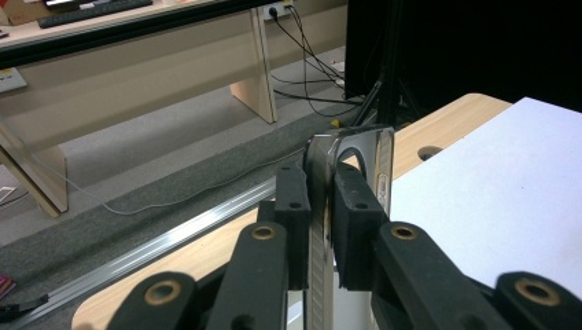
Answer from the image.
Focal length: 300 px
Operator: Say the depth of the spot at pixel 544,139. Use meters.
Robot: 0.468 meters from the camera.
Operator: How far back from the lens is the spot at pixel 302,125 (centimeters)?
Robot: Roughly 180.3 centimeters from the viewpoint.
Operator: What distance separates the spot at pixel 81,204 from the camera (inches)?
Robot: 58.2 inches from the camera.
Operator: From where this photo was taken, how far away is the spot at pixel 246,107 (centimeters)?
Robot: I'd say 205.8 centimeters.
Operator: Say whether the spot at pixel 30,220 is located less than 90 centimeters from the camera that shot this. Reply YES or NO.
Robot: NO
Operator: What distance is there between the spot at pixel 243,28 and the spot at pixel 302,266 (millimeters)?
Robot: Just about 1572 millimeters.
